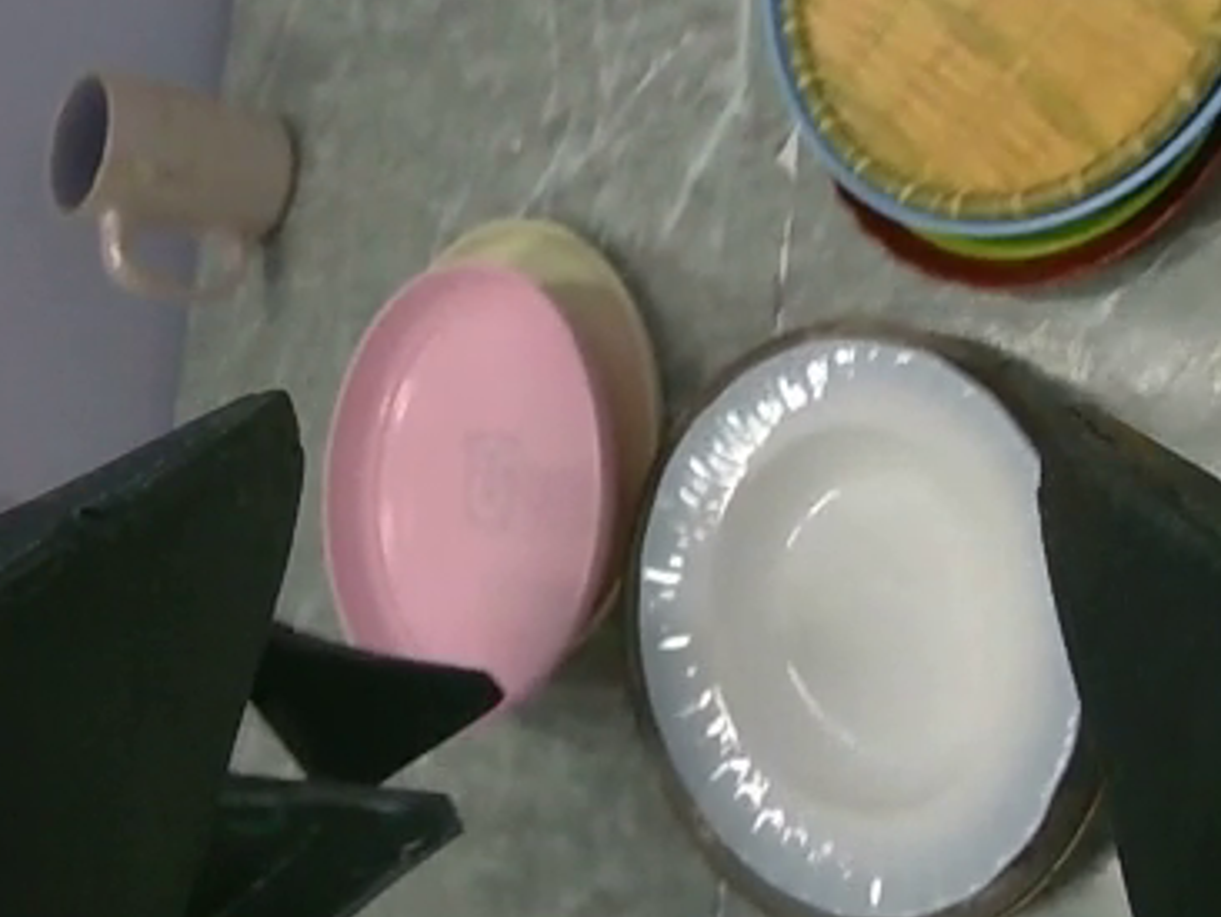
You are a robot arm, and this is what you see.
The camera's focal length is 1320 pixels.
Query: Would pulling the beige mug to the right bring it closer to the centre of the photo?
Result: yes
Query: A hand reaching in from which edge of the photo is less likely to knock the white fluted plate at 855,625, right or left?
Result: left
